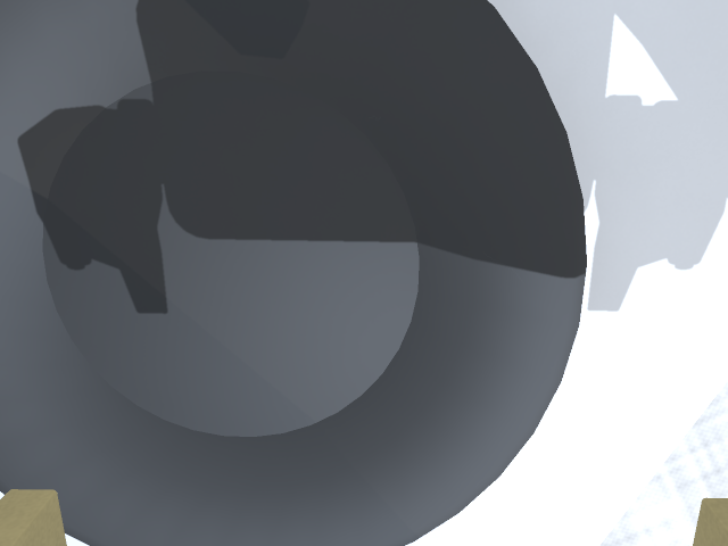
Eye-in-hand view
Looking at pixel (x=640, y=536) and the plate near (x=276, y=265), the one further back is pixel (x=640, y=536).
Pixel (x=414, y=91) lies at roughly 5.1 inches from the camera.
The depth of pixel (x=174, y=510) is 6.3 inches.
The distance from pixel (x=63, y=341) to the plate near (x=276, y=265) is 2.4 inches.
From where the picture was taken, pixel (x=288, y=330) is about 6.1 inches away.
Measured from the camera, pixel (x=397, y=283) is 5.9 inches away.
